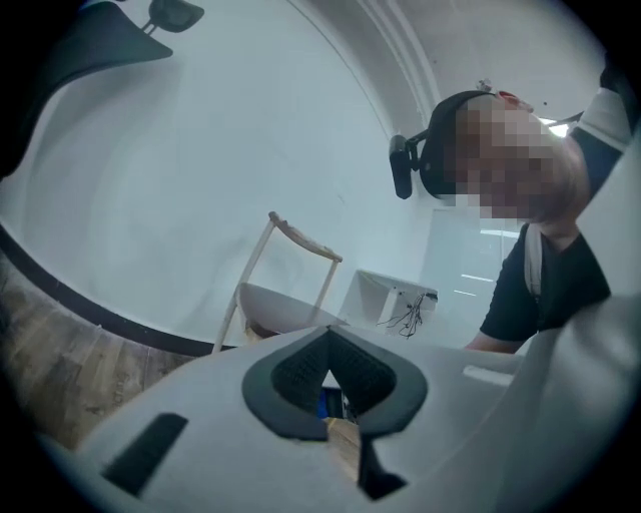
Is the camera more than 10 centimeters away from point (259, 316)? (Y/N)
Answer:
Y
Does point (323, 282) or point (378, 292) sit farther from the camera?
Answer:
point (378, 292)
Does point (368, 349) appear deeper in the image than point (389, 216)? (Y/N)
Answer:
N
distance from camera to point (256, 186) in centimeters?
Answer:
58.7 centimeters
